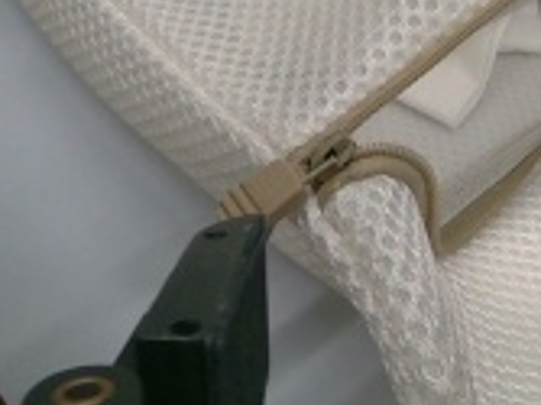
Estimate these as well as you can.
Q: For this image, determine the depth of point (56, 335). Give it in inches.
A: roughly 6in
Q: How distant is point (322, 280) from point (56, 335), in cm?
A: roughly 6cm
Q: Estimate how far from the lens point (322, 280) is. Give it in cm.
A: roughly 17cm
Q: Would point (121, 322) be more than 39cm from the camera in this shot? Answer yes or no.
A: no
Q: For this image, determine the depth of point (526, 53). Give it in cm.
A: roughly 22cm
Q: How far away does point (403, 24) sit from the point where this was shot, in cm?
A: roughly 15cm
